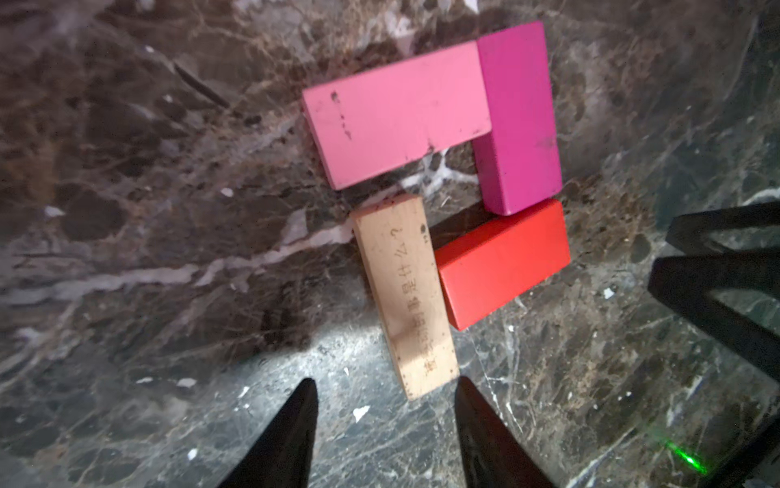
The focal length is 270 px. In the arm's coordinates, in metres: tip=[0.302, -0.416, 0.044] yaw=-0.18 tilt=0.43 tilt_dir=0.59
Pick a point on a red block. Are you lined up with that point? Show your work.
Red block: pixel (501, 261)
Spot straight below the gripper: (365, 351)
Gap right in the picture ≈ 0.053 m
Gap up in the picture ≈ 0.037 m
Picture right, in the arm's axes = (cos(yaw), sin(yaw)) = (cos(-0.18), sin(-0.18)) = (0.984, -0.179)
Picture up, in the arm's axes = (-sin(yaw), cos(yaw)) = (0.179, 0.984)
Move = gap right × picture right + gap up × picture up = 0.053 × (0.984, -0.179) + 0.037 × (0.179, 0.984) = (0.059, 0.027) m
Target = tip + move = (0.302, -0.416) + (0.059, 0.027) = (0.361, -0.389) m
Length of the move = √(0.059² + 0.027²) = 0.065 m
Lined up (within 0.02 m)? 0.065 ≥ 0.02, so no
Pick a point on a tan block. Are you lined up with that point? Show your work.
Tan block: pixel (404, 296)
Spot straight below the gripper: (365, 351)
Gap right in the picture ≈ 0.011 m
Gap up in the picture ≈ 0.028 m
Picture right, in the arm's axes = (cos(yaw), sin(yaw)) = (cos(-0.18), sin(-0.18)) = (0.984, -0.179)
Picture up, in the arm's axes = (-sin(yaw), cos(yaw)) = (0.179, 0.984)
Move = gap right × picture right + gap up × picture up = 0.011 × (0.984, -0.179) + 0.028 × (0.179, 0.984) = (0.016, 0.026) m
Target = tip + move = (0.302, -0.416) + (0.016, 0.026) = (0.318, -0.390) m
Length of the move = √(0.016² + 0.026²) = 0.031 m
Lined up (within 0.02 m)? 0.031 ≥ 0.02, so no
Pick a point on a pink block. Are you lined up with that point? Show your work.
Pink block: pixel (396, 114)
Spot straight below the gripper: (365, 351)
Gap right in the picture ≈ 0.006 m
Gap up in the picture ≈ 0.088 m
Picture right, in the arm's axes = (cos(yaw), sin(yaw)) = (cos(-0.18), sin(-0.18)) = (0.984, -0.179)
Picture up, in the arm's axes = (-sin(yaw), cos(yaw)) = (0.179, 0.984)
Move = gap right × picture right + gap up × picture up = 0.006 × (0.984, -0.179) + 0.088 × (0.179, 0.984) = (0.022, 0.086) m
Target = tip + move = (0.302, -0.416) + (0.022, 0.086) = (0.324, -0.330) m
Length of the move = √(0.022² + 0.086²) = 0.089 m
Lined up (within 0.02 m)? 0.089 ≥ 0.02, so no
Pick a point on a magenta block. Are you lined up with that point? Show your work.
Magenta block: pixel (517, 118)
Spot straight below the gripper: (365, 351)
Gap right in the picture ≈ 0.054 m
Gap up in the picture ≈ 0.089 m
Picture right, in the arm's axes = (cos(yaw), sin(yaw)) = (cos(-0.18), sin(-0.18)) = (0.984, -0.179)
Picture up, in the arm's axes = (-sin(yaw), cos(yaw)) = (0.179, 0.984)
Move = gap right × picture right + gap up × picture up = 0.054 × (0.984, -0.179) + 0.089 × (0.179, 0.984) = (0.069, 0.078) m
Target = tip + move = (0.302, -0.416) + (0.069, 0.078) = (0.371, -0.338) m
Length of the move = √(0.069² + 0.078²) = 0.104 m
Lined up (within 0.02 m)? 0.104 ≥ 0.02, so no
